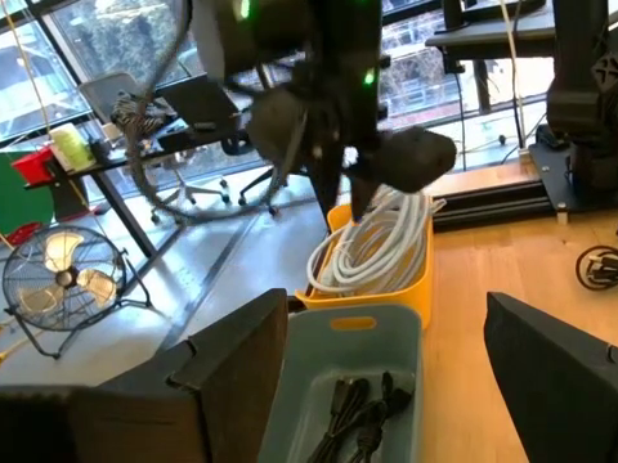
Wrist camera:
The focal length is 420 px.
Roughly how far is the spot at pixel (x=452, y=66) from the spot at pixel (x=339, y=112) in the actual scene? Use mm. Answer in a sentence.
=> It's about 924 mm.
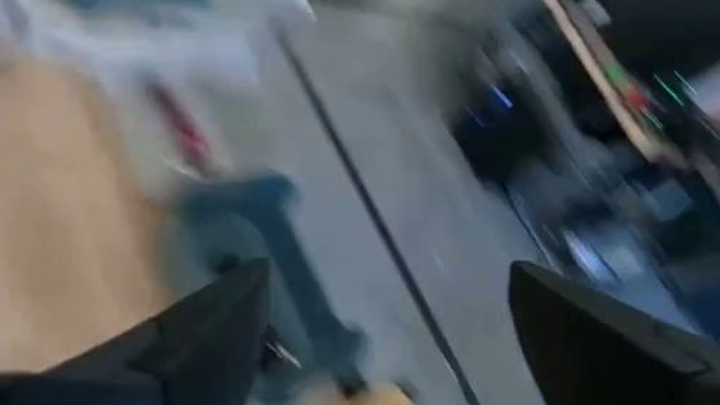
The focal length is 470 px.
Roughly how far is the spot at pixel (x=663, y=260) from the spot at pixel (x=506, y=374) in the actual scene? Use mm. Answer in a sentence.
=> It's about 1748 mm.
